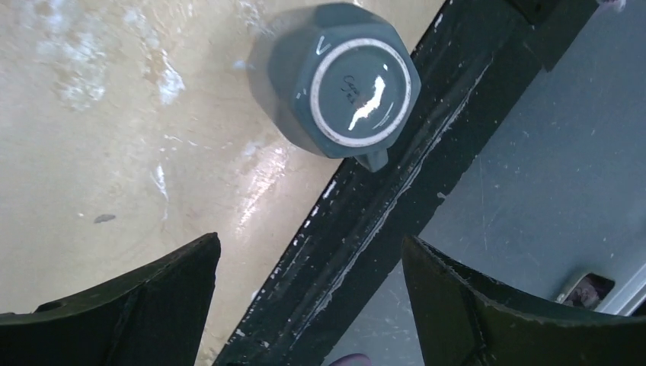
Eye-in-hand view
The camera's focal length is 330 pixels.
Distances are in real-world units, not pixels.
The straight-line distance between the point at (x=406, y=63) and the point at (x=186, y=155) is 0.172 m.
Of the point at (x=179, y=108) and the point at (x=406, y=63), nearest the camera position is the point at (x=406, y=63).
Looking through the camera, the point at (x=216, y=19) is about 0.211 m away.
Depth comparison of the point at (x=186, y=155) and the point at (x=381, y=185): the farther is the point at (x=381, y=185).
